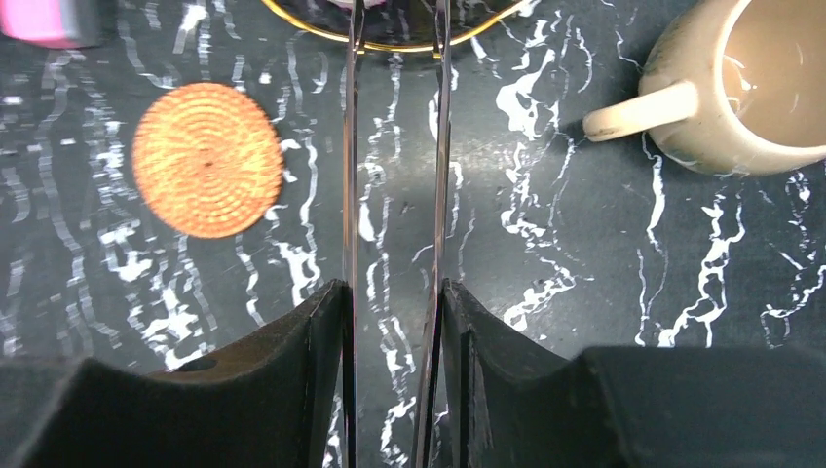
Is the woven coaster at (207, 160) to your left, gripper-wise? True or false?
True
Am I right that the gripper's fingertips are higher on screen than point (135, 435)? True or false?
True.
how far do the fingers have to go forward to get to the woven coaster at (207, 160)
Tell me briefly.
About 15.0 centimetres.
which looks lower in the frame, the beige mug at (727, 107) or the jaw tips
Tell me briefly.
The jaw tips are lower in the frame.
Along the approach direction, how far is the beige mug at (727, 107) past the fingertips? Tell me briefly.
It's 8.3 centimetres.
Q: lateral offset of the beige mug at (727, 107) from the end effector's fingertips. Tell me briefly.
Probably 15.2 centimetres to the right.
